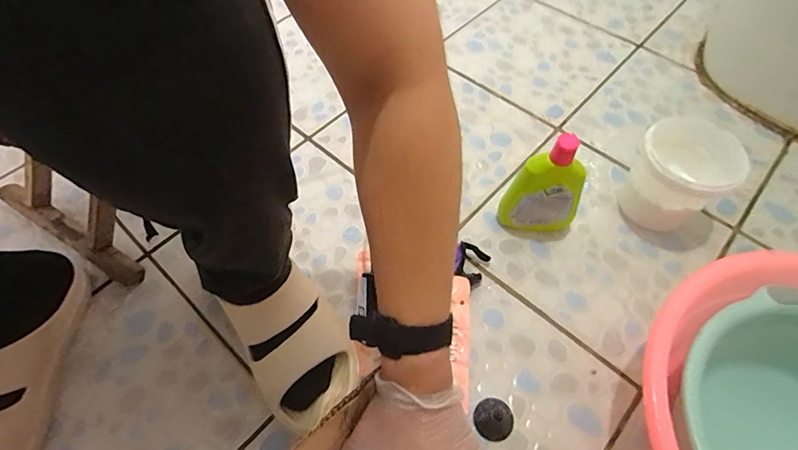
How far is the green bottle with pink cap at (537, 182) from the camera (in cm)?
57.1
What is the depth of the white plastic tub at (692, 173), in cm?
61.2
